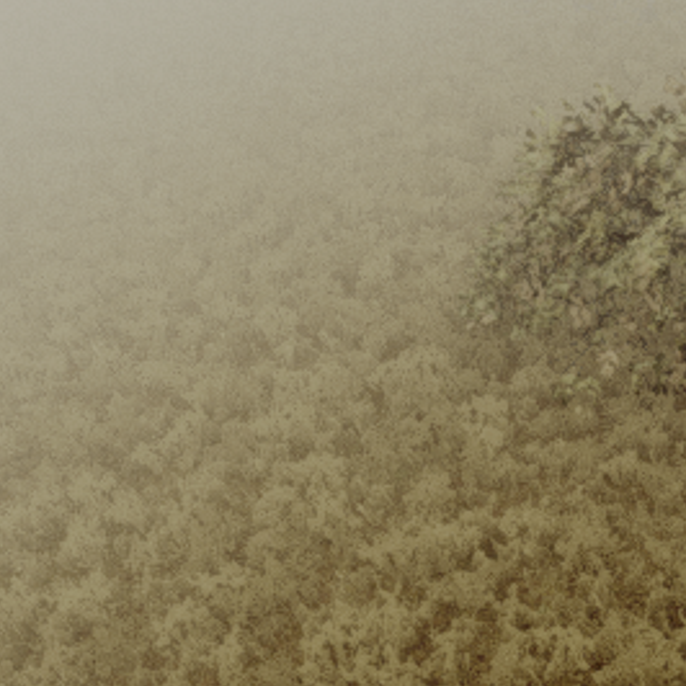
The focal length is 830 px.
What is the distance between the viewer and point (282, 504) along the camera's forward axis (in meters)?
9.26

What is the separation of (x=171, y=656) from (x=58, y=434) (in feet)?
11.9

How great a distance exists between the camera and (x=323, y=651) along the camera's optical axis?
7466mm

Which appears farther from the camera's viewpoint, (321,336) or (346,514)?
(321,336)

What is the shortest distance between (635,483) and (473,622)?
2426 mm

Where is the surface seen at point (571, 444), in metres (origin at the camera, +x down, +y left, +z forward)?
(1.13, -2.54, 8.74)

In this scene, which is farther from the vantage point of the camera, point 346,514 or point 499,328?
point 499,328

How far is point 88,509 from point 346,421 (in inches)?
120

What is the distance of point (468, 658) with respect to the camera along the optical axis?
7.29 m

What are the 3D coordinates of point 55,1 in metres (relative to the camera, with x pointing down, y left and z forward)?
(-11.56, 9.37, 30.44)

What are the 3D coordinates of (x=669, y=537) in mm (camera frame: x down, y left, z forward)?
(1987, -3324, 7889)

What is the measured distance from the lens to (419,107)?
17.7 m

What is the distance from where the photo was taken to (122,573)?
31.2 feet

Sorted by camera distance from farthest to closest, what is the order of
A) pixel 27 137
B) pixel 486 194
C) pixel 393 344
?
pixel 27 137 > pixel 486 194 > pixel 393 344

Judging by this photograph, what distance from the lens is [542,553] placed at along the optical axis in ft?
26.4

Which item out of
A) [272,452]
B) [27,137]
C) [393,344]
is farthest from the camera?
[27,137]

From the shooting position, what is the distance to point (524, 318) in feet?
33.2

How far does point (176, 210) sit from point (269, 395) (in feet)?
17.9

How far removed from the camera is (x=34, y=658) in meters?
8.71

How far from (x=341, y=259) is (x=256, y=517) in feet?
16.2

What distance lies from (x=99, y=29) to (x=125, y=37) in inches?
60.3

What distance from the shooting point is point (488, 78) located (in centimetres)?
1764

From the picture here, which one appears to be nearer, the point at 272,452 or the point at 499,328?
the point at 272,452
